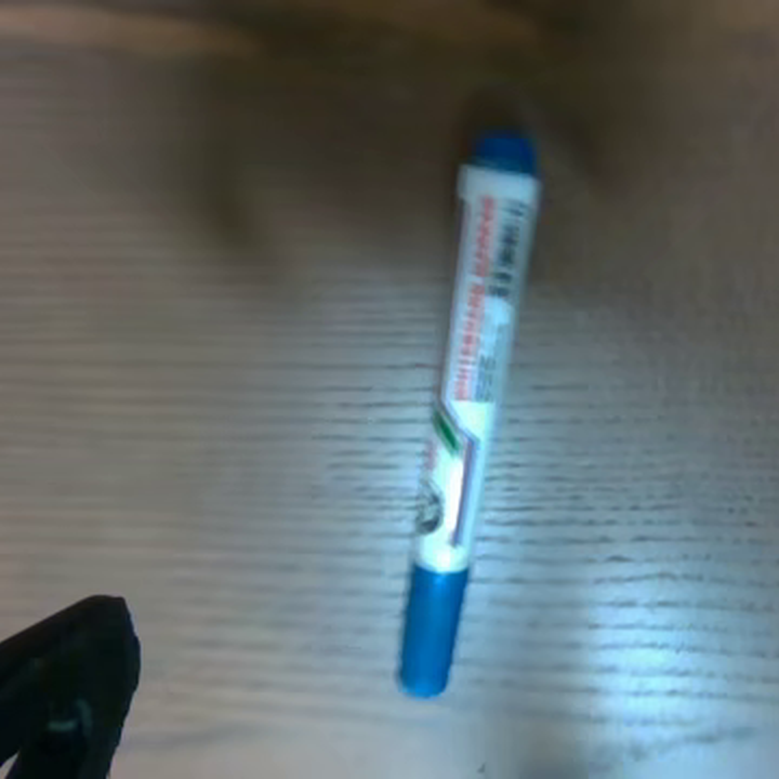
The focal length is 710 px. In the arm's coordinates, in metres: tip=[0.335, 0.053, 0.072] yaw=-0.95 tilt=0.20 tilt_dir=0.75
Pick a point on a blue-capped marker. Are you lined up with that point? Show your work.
Blue-capped marker: at (500, 187)
Spot straight below the gripper: (459, 459)
Error right in the image ~ 0.007 m
Error up in the image ~ 0.060 m
Image right, in the arm's axes = (cos(yaw), sin(yaw)) = (cos(-0.95), sin(-0.95)) = (0.582, -0.813)
Image up, in the arm's axes = (-sin(yaw), cos(yaw)) = (0.813, 0.582)
Move = error right * image right + error up * image up = 0.007 * (0.582, -0.813) + 0.060 * (0.813, 0.582) = (0.053, 0.029) m
Goal = tip + move = (0.335, 0.053) + (0.053, 0.029) = (0.388, 0.082) m
Length of the move = sqrt(0.053**2 + 0.029**2) = 0.060 m
Lined up (within 0.02 m)? 0.060 >= 0.02, so no
